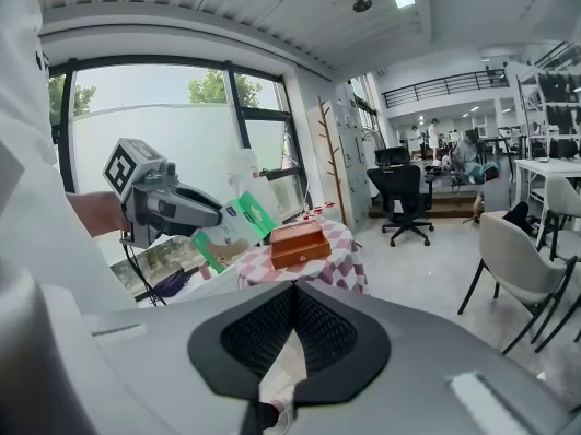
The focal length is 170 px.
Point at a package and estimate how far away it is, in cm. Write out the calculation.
Pixel: (246, 224)
Opposite edges: (222, 219), (247, 249)
Span in the image = sqrt((247 - 222)**2 + (249 - 219)**2) = 39 px
Physical span ~ 5.7 cm
Distance from the camera = focal length * physical span / span in the image = 170 * 5.7 / 39 = 24.8 cm
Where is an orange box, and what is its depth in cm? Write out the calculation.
Pixel: (300, 243)
Opposite edges: (271, 250), (325, 237)
Span in the image = sqrt((325 - 271)**2 + (250 - 237)**2) = 56 px
Physical span ~ 25.7 cm
Distance from the camera = focal length * physical span / span in the image = 170 * 25.7 / 56 = 78.0 cm
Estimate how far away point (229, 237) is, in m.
0.230
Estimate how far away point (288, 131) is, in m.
2.397
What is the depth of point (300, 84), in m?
2.156
